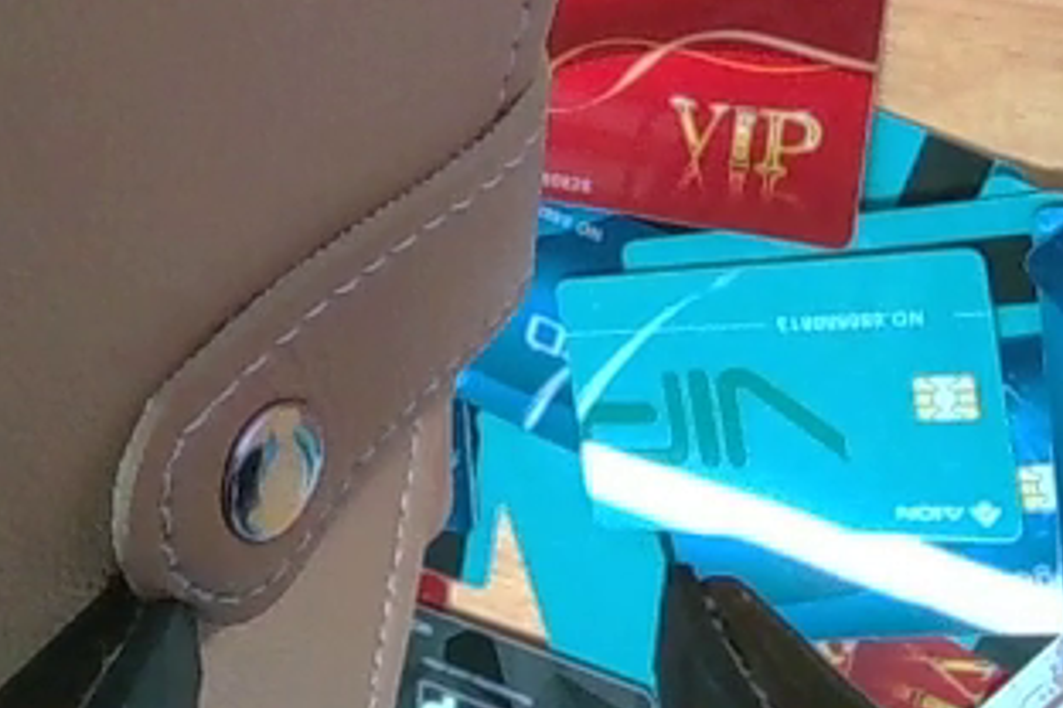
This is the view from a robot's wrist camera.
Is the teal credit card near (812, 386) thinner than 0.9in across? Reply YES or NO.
NO

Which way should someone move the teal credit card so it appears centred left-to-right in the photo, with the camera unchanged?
left

